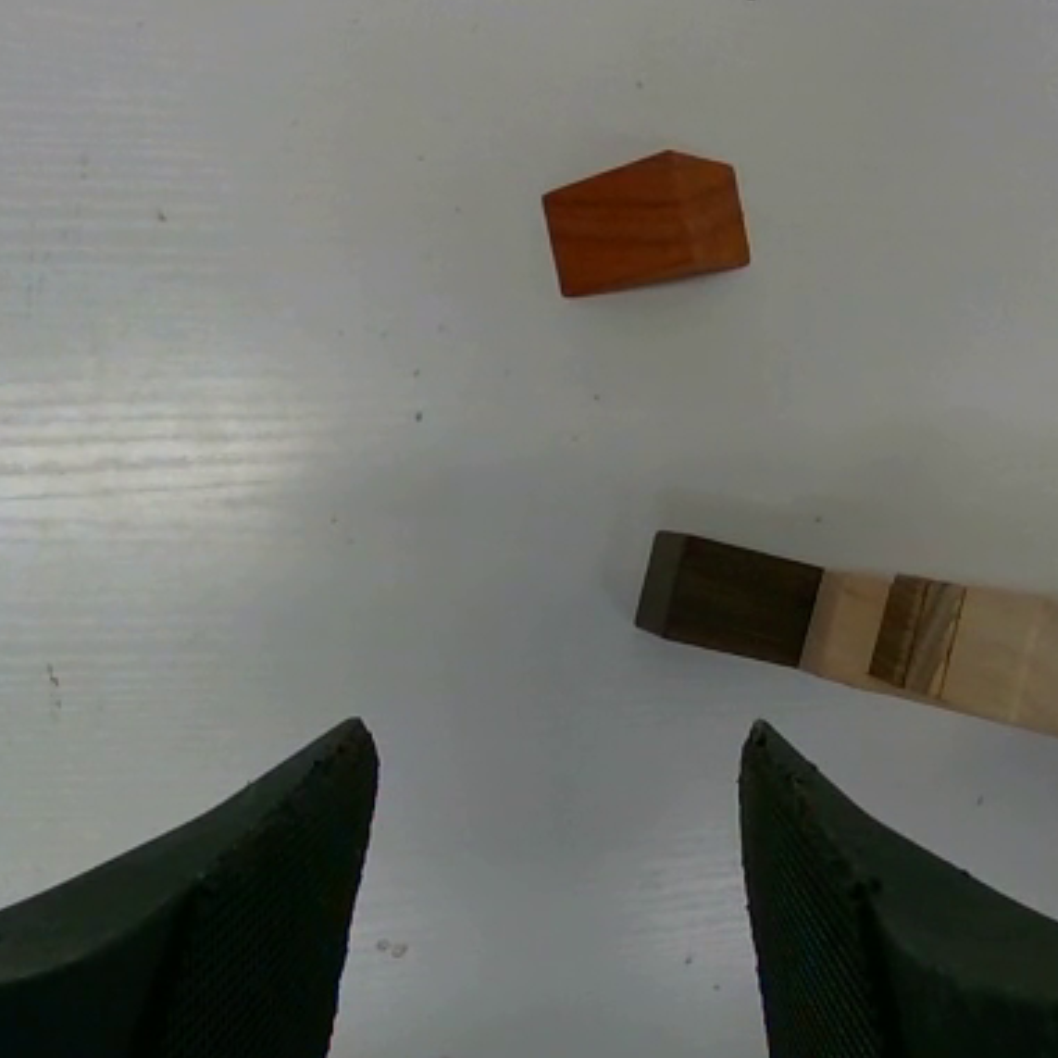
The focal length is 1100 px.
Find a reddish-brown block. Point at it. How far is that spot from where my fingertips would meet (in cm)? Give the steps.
Where the fingertips would meet: at (549, 737), depth ≈ 14.9 cm
Reddish-brown block: at (659, 217), depth ≈ 29.2 cm
Ahead = object depth − fingertip depth = 29.2 − 14.9 = 14.3 cm
Right of the fingertips ≈ 2.4 cm
Down from the fingertips ≈ -12.3 cm
Total distance = √(ahead² + right² + down²) = √(14.3² + 2.4² + (-12.3)²) = 19.0 cm
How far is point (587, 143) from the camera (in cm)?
30.9
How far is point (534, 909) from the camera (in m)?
0.330
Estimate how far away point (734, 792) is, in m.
0.341
